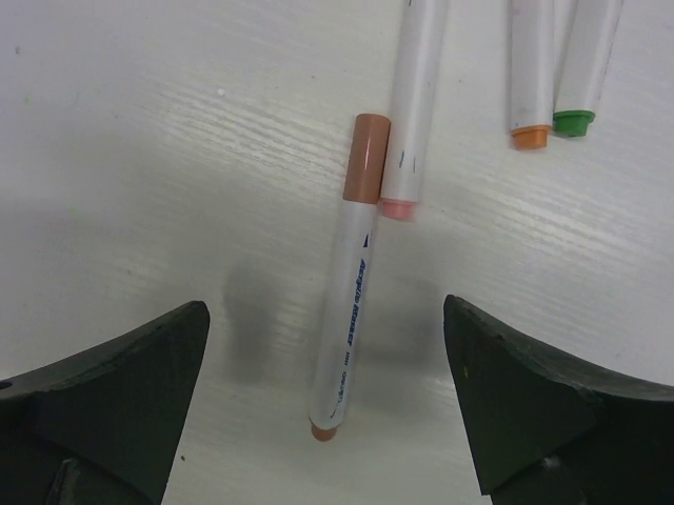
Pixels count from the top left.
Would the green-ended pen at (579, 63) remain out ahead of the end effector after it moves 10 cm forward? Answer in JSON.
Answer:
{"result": false}
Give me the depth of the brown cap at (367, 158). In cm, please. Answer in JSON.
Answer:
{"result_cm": 14.4}
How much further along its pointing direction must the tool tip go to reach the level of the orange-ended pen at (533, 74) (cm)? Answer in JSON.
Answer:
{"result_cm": 5.2}
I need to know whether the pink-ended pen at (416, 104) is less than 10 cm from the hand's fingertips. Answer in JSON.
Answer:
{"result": true}
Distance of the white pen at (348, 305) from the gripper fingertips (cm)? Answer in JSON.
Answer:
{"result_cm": 1.1}
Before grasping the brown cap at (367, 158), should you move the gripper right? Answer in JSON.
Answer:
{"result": true}
